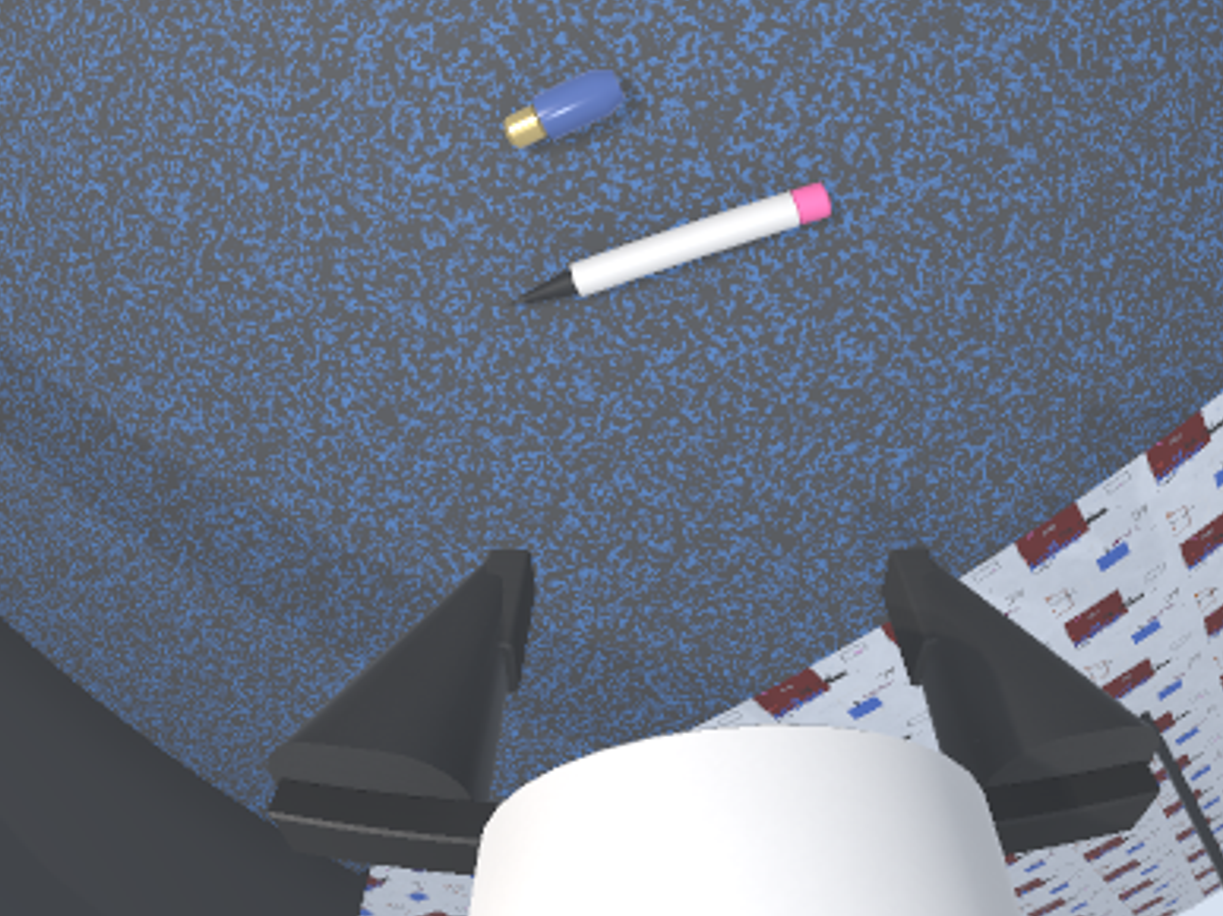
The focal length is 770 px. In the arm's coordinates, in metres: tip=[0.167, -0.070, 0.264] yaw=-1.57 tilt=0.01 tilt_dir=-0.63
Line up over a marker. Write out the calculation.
Marker: pixel (684, 244)
Spot straight below the gripper: (677, 258)
Gap right in the picture ≈ 0.003 m
Gap up in the picture ≈ 0.005 m
Picture right, in the arm's axes = (cos(yaw), sin(yaw)) = (cos(-1.57), sin(-1.57)) = (0.001, -1.000)
Picture up, in the arm's axes = (-sin(yaw), cos(yaw)) = (1.000, 0.001)
Move = gap right × picture right + gap up × picture up = 0.003 × (0.001, -1.000) + 0.005 × (1.000, 0.001) = (0.005, -0.003) m
Target = tip + move = (0.167, -0.070) + (0.005, -0.003) = (0.172, -0.073) m
Length of the move = √(0.005² + (-0.003)²) = 0.006 m
Already lined up (within 0.02 m)? 0.006 < 0.02, so yes
